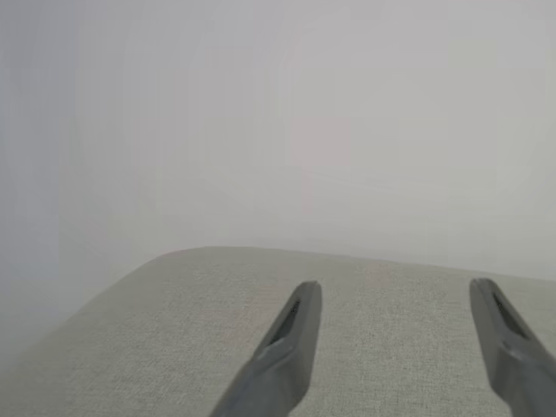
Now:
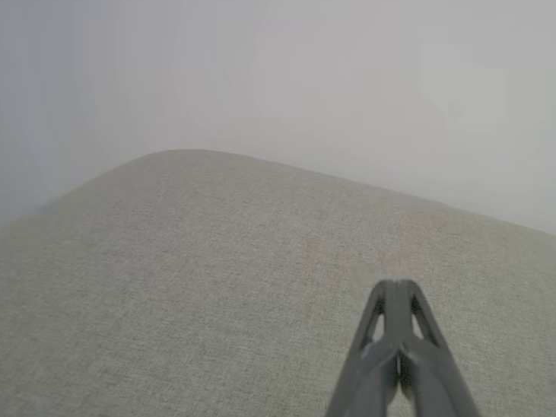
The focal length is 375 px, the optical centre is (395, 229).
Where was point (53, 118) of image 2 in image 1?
[60, 232]
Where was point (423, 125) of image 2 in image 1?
[412, 192]
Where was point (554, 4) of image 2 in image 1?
[517, 67]
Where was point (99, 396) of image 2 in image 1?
out of view
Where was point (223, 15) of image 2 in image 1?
[212, 120]
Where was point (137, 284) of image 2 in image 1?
[146, 412]
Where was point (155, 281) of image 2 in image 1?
[164, 406]
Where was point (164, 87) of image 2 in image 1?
[163, 190]
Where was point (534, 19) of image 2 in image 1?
[501, 83]
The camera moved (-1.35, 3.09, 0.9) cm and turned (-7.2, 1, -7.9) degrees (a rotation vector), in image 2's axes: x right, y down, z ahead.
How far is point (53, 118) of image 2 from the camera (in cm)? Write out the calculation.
In image 1: (60, 232)
Lens distortion: too large to triangulate
Depth ≈ 59.9 cm
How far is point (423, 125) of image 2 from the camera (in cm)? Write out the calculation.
In image 1: (412, 192)
Lens distortion: small
Without the rotation = (412, 192) rotated by (7.2, -1, 7.9) degrees = (414, 146)
Shift in y = 146 - 125 = 21 px
Pixels from centre = 146 - 229 = -83 px
Depth = (focal length * move down - pixels from centre * move ahead) / shift = (375 * 3.09 - (-83) * 0.9) / 21 = (1158.75 - (-74.7)) / 21 = 1233.45 / 21 = 58.7 cm
